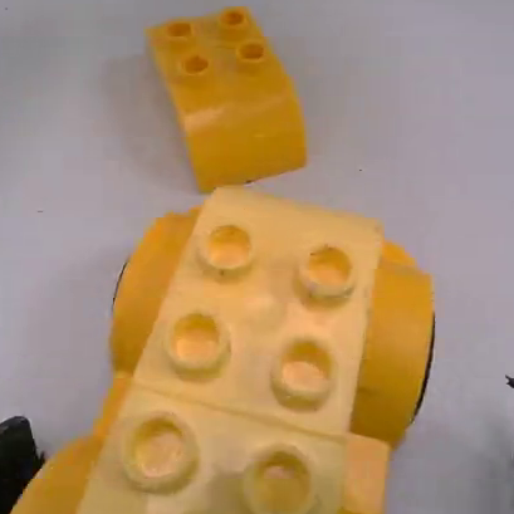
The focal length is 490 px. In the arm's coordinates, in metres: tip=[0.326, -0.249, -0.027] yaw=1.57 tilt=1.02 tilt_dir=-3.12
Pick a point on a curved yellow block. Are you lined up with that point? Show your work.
Curved yellow block: pixel (240, 99)
Spot straight below the gripper: (277, 440)
Offset right in the image ≈ -0.009 m
Offset up in the image ≈ 0.081 m
Image right, in the arm's axes = (cos(yaw), sin(yaw)) = (cos(1.57), sin(1.57)) = (0.001, 1.000)
Image up, in the arm's axes = (-sin(yaw), cos(yaw)) = (-1.000, 0.001)
Move = offset right × image right + offset up × image up = -0.009 × (0.001, 1.000) + 0.081 × (-1.000, 0.001) = (-0.081, -0.009) m
Goal = tip + move = (0.326, -0.249) + (-0.081, -0.009) = (0.245, -0.258) m
Length of the move = √((-0.081)² + (-0.009)²) = 0.081 m
Lined up (within 0.02 m)? 0.081 ≥ 0.02, so no
